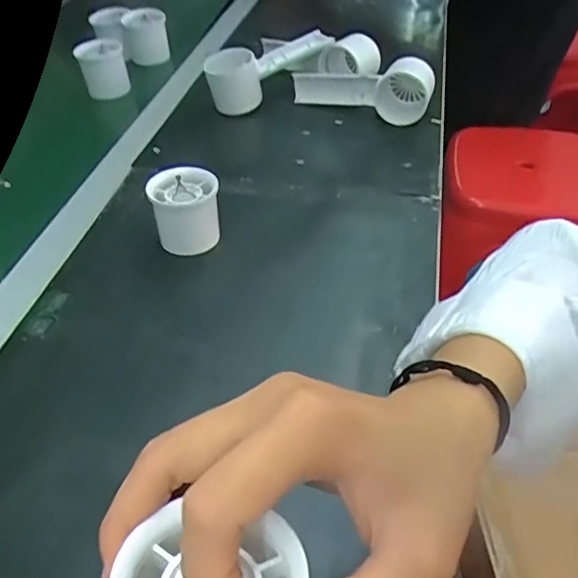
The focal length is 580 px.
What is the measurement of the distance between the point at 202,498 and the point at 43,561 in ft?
0.669

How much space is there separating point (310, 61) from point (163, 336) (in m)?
0.431

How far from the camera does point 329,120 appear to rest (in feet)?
2.192

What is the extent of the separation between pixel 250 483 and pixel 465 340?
15.8cm

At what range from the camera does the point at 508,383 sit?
0.873 feet

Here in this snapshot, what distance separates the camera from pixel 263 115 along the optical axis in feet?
2.187

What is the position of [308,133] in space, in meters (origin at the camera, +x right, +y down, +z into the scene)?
(0.022, -0.172, 0.647)

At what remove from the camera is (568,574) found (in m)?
0.620

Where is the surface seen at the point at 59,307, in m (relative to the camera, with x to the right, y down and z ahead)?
(-0.174, 0.014, 0.442)

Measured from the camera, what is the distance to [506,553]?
0.625 m

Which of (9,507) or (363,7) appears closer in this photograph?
(9,507)

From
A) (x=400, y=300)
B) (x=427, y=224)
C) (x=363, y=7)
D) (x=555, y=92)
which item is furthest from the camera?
(x=555, y=92)

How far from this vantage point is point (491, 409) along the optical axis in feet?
0.749

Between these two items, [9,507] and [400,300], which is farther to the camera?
[400,300]

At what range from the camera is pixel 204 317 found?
446 mm

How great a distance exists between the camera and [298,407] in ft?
0.566

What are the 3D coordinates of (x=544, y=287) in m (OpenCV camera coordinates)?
(0.133, -0.001, 0.304)

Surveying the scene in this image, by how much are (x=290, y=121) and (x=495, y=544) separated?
0.518 metres

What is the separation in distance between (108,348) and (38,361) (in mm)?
47

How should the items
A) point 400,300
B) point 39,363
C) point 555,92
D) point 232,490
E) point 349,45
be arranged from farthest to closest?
1. point 555,92
2. point 349,45
3. point 400,300
4. point 39,363
5. point 232,490

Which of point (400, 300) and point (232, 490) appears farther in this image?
point (400, 300)

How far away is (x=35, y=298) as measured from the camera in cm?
44.9

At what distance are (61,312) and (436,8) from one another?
0.730 metres
